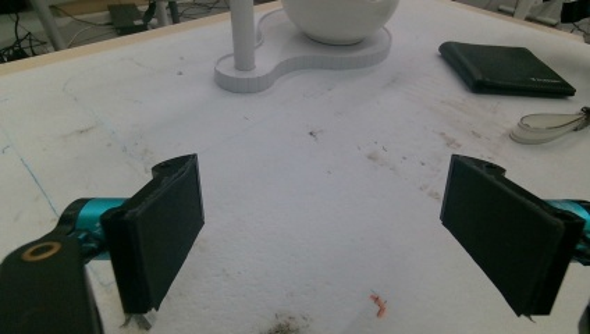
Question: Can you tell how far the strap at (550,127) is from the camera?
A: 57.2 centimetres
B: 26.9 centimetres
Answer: B

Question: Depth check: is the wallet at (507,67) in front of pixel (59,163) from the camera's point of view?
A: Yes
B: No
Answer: B

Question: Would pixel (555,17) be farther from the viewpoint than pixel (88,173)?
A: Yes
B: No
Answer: A

